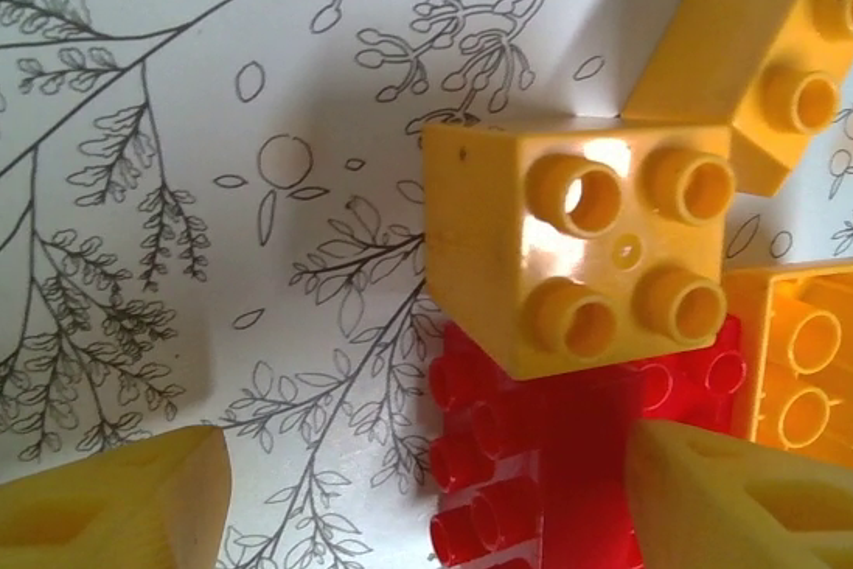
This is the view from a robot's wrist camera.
Figure out whether the yellow brick at column 598, row 280 lies left or right of the hand.
It's right for the yellow brick at column 598, row 280.
How far does the camera sit from the yellow brick at column 598, row 280? A rough figure will do.
The camera is 3 inches from the yellow brick at column 598, row 280.
